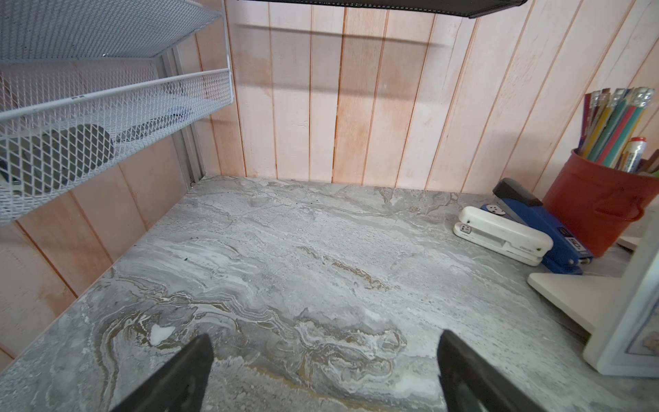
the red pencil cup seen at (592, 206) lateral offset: Right: 0.34 m
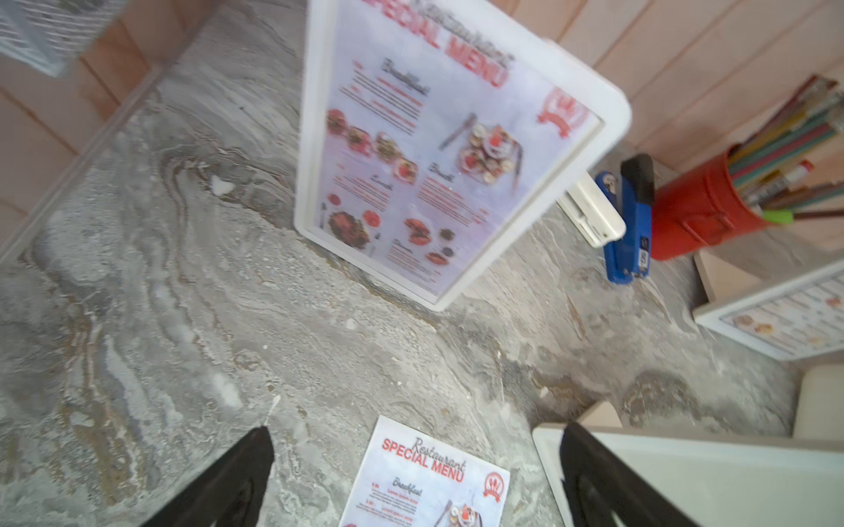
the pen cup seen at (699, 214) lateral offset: Right: 0.32 m
